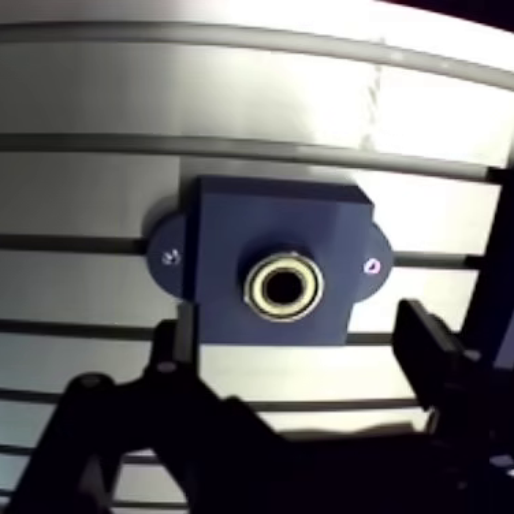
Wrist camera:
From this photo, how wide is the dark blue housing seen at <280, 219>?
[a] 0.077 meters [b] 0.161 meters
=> [a]
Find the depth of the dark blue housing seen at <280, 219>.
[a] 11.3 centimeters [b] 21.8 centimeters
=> [b]
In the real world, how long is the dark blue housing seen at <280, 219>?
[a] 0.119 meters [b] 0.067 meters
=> [a]
